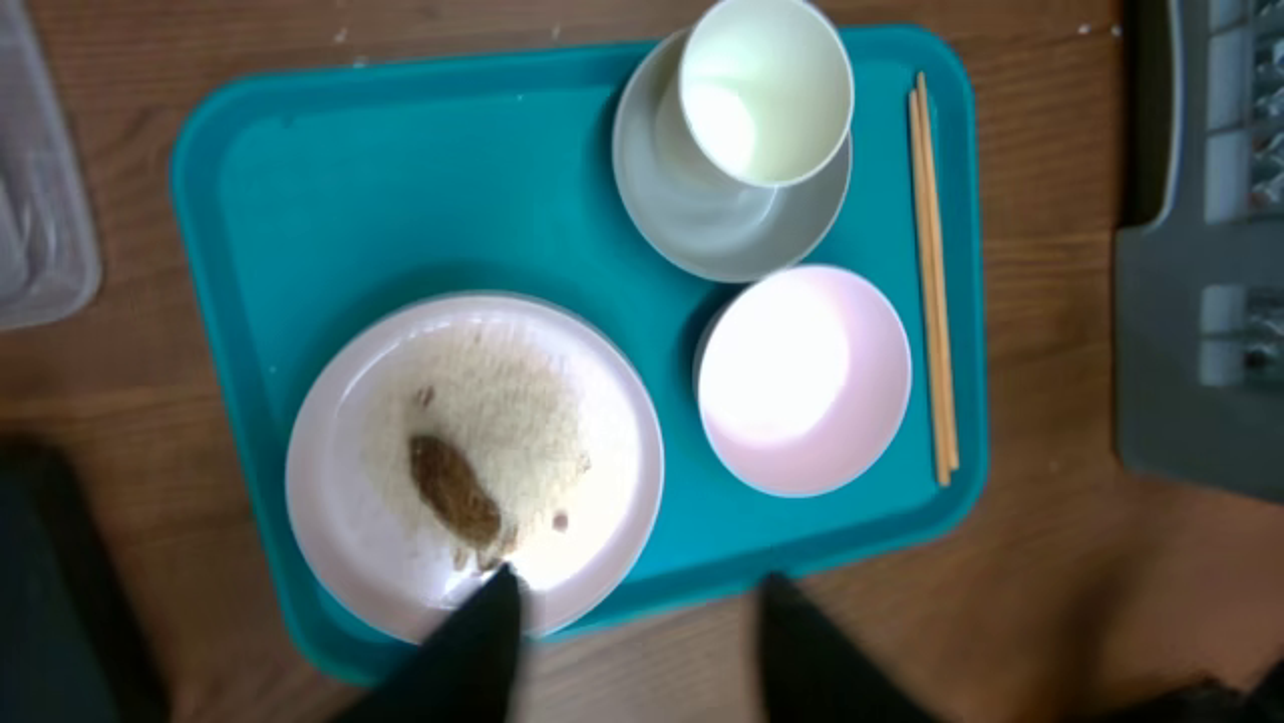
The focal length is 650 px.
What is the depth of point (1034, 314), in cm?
41.8
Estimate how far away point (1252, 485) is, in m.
0.379
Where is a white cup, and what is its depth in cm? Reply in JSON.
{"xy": [759, 97], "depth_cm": 26.7}
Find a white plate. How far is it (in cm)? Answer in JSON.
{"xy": [382, 561], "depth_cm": 33.8}
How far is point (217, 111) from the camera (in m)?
0.287
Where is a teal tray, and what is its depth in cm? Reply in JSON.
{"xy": [390, 183], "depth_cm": 31.8}
